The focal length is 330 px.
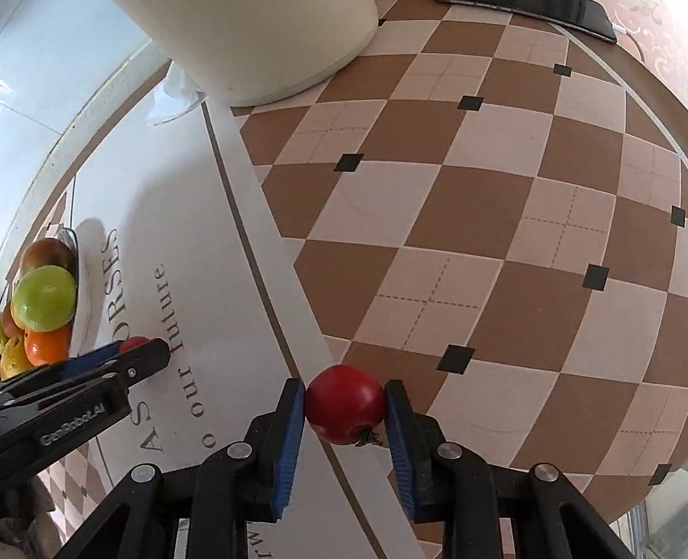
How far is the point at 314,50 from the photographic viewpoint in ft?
0.55

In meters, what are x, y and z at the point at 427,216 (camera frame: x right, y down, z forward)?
(0.042, -0.032, 0.157)

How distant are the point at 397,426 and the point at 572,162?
16.2cm

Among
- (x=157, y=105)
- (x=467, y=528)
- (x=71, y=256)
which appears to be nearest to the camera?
(x=467, y=528)

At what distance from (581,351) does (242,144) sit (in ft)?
0.78

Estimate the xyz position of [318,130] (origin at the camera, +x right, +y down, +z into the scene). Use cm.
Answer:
(-1.6, -9.3, 18.9)

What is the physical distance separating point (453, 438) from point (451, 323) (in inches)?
2.12

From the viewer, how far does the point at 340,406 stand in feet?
0.35

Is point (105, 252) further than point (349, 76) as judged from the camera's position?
Yes

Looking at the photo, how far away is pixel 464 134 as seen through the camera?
160mm

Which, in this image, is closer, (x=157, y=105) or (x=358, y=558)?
(x=358, y=558)

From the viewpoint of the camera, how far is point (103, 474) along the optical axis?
0.20 metres

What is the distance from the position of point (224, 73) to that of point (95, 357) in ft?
0.66

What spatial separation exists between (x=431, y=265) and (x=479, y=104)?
0.10 meters

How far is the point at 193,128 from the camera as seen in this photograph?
23.3 cm

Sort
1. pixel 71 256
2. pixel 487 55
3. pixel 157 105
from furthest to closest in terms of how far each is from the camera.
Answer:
pixel 157 105
pixel 71 256
pixel 487 55

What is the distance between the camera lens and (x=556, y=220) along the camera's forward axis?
0.14 meters

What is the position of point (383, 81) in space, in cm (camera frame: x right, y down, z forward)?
(2.6, -13.0, 18.4)

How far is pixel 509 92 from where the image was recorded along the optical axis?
0.16 m

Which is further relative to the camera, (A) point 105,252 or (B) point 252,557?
(A) point 105,252

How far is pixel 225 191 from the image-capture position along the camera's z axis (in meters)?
0.20

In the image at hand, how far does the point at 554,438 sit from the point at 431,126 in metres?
0.17

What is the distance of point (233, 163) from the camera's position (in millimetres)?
205
